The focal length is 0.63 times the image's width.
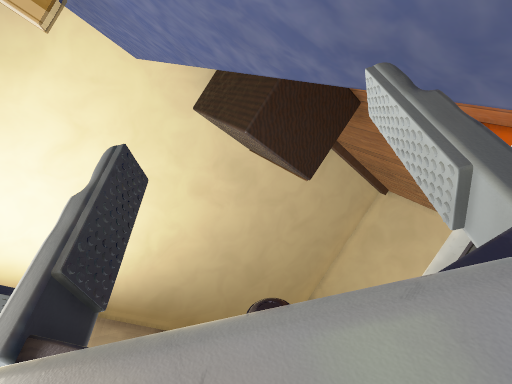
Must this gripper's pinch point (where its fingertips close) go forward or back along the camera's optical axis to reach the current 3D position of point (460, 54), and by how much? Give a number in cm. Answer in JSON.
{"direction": "forward", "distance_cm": 6.6}

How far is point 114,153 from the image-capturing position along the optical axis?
139mm

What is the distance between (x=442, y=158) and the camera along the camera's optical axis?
82 mm

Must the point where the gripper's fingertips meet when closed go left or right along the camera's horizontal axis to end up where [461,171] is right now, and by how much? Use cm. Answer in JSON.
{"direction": "right", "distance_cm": 5.2}

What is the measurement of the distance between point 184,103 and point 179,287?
2.059m

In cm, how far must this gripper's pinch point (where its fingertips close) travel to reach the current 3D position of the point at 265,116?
197.4

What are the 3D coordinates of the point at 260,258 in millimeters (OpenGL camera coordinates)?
(58, -856, -4217)

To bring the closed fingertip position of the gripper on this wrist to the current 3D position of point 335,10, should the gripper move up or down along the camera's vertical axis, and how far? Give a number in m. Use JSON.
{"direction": "up", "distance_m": 0.109}

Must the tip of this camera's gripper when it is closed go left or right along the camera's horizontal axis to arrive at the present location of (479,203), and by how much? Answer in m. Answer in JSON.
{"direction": "right", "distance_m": 0.057}

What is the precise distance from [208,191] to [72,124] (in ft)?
4.596

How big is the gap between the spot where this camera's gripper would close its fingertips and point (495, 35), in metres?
0.152

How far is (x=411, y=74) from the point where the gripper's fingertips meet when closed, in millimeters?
188

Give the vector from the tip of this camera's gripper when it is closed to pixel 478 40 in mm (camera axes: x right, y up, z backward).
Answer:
(133, 61, -47)

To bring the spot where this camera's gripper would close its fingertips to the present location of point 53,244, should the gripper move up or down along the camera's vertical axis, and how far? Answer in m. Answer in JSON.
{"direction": "down", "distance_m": 0.043}

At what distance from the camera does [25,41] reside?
7.696 feet

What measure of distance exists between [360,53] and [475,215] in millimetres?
238

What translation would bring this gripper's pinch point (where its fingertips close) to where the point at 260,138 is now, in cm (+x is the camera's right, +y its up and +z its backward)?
(3.3, 31.6, -196.1)

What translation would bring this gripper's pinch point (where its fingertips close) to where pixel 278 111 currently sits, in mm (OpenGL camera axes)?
(148, 488, -1954)

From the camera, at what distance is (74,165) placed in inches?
109.62

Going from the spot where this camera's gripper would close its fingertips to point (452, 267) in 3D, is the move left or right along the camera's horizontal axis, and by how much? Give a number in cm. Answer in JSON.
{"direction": "right", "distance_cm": 4.1}
